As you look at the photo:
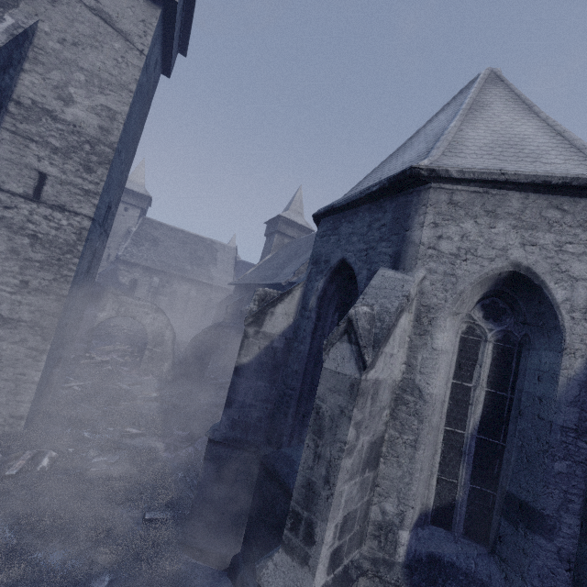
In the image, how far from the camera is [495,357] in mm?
4160

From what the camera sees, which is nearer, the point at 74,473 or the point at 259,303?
the point at 259,303

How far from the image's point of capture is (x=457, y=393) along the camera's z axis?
4.17m

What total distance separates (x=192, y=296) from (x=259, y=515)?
31.5m

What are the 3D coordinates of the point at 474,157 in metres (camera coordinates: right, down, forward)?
(2.86, -2.15, 4.64)

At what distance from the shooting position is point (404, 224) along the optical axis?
4461mm

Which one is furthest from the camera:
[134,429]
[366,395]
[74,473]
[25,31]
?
[134,429]

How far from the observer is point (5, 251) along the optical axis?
786 centimetres

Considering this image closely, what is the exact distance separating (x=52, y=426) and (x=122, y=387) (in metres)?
4.45

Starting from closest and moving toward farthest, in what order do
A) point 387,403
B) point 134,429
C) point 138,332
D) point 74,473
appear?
point 387,403 < point 74,473 < point 134,429 < point 138,332

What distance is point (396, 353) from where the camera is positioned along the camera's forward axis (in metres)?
3.80

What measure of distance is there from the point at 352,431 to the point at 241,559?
466 centimetres

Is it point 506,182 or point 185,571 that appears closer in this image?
point 506,182

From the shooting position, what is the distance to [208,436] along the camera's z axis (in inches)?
241

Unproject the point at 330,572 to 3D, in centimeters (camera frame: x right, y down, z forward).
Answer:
(41, 306, 322)

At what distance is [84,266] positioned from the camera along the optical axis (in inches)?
371

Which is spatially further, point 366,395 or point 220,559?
point 220,559

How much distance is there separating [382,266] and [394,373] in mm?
1665

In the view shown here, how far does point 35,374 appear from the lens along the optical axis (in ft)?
26.9

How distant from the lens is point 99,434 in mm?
8906

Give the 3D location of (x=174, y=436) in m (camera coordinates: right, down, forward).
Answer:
(-4.15, 4.98, 10.26)

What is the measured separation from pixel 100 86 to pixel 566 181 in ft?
37.3

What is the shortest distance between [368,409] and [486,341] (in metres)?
2.17
